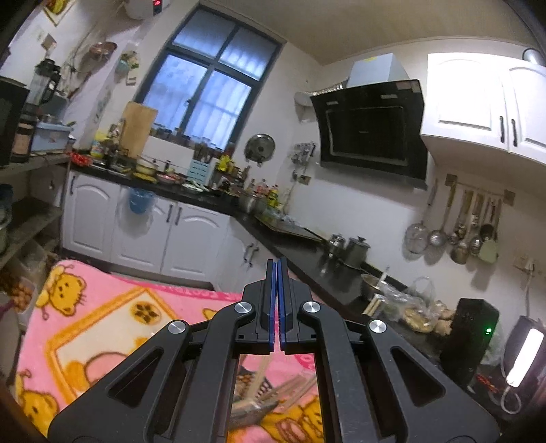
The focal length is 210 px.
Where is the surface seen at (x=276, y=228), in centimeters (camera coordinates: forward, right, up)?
(116.3, 2.3, -6.3)

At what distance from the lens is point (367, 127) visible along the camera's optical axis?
1103mm

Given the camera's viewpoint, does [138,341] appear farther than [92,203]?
No

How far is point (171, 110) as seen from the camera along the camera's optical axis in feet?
5.339

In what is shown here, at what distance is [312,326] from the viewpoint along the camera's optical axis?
0.069m

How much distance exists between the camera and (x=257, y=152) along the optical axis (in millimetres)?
1987

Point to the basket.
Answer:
(253, 409)

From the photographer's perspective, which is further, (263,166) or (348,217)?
(263,166)

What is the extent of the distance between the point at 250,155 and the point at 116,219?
134.9cm

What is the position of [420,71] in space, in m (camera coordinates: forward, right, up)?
(0.954, 1.075, 1.059)

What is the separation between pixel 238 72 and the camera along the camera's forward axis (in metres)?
1.797

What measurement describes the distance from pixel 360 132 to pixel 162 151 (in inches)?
62.13

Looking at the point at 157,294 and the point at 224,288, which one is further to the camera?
the point at 224,288

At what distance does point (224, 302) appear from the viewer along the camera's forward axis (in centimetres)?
67.7

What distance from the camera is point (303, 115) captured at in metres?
2.106

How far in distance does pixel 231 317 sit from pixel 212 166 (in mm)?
1938

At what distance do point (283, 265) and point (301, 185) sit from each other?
1796 millimetres

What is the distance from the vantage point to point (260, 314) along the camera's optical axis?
0.246ft
